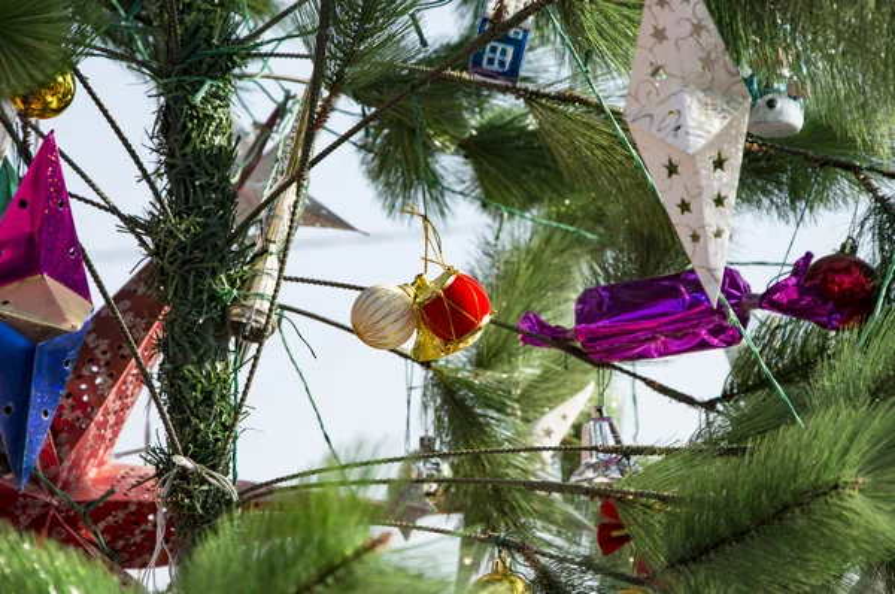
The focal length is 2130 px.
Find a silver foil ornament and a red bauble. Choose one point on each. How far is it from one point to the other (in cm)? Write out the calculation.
Silver foil ornament: pixel (600, 460), depth ≈ 177.9 cm
Red bauble: pixel (845, 284), depth ≈ 169.5 cm
Difference across the image ≈ 23.9 cm
Depth difference = 177.9 − 169.5 = 8.4 cm
Distance = √(difference across the image² + depth difference²) = √(23.9² + 8.4²) = 25.3 cm
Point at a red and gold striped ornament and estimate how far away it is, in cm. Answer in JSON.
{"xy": [449, 314], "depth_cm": 164.4}
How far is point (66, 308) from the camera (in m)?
1.549
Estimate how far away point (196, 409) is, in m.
1.577
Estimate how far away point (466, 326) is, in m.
1.647
